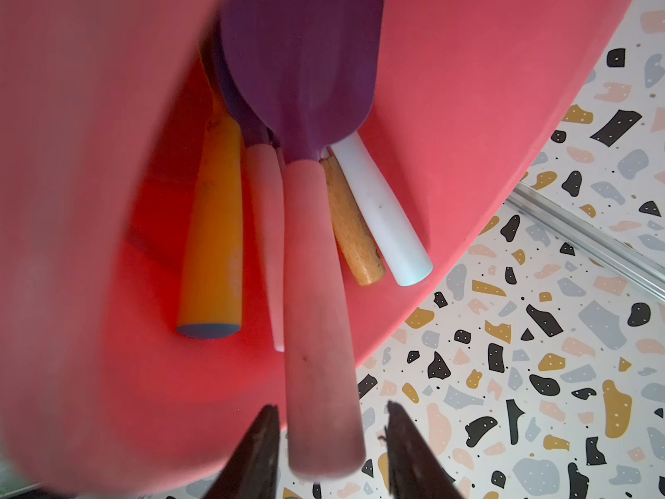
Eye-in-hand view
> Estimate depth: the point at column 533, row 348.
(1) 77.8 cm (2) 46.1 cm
2
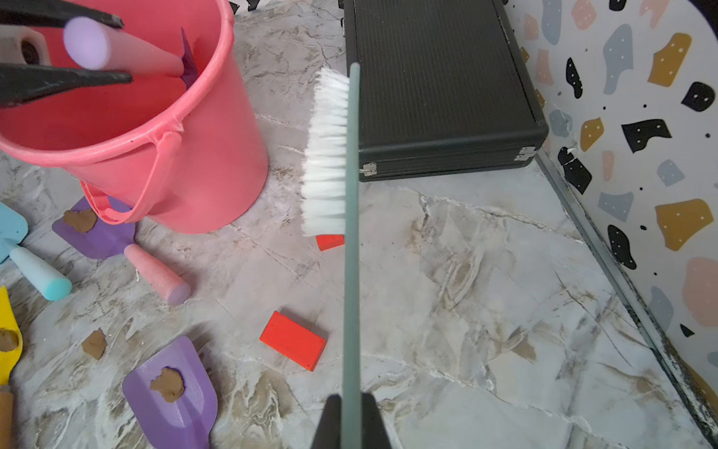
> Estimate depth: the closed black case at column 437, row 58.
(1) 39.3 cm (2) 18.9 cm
1
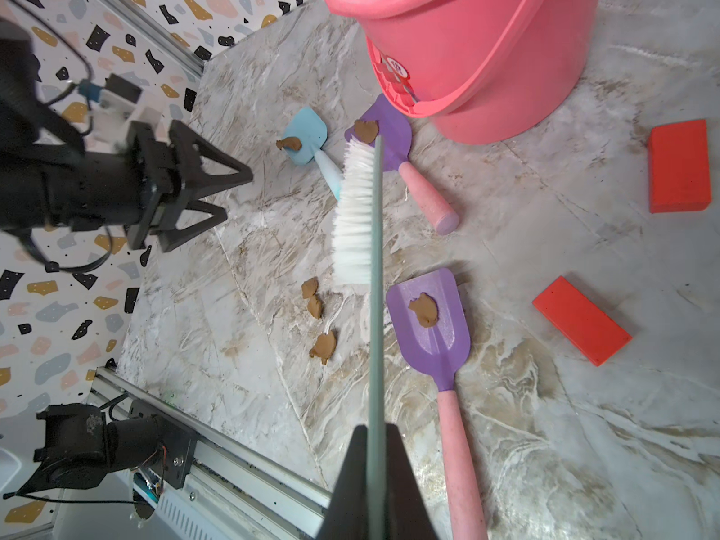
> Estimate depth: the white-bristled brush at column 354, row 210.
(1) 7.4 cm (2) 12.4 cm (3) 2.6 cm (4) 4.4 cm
2
